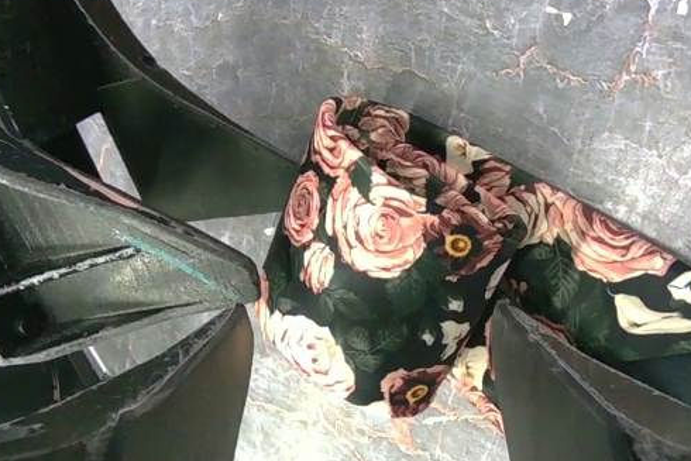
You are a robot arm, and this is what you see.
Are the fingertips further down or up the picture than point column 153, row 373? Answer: up
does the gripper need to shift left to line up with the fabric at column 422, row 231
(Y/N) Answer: N
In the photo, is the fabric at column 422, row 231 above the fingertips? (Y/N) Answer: Y
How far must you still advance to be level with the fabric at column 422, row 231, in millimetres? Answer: roughly 18 mm
